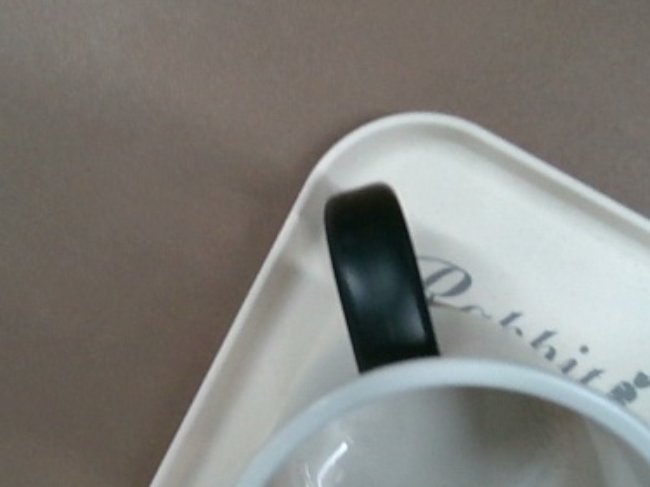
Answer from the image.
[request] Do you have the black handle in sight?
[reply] yes
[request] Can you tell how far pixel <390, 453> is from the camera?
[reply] 19.8 cm
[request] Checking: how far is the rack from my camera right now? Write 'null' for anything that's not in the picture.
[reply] null
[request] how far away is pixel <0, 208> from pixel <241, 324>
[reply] 8.3 cm
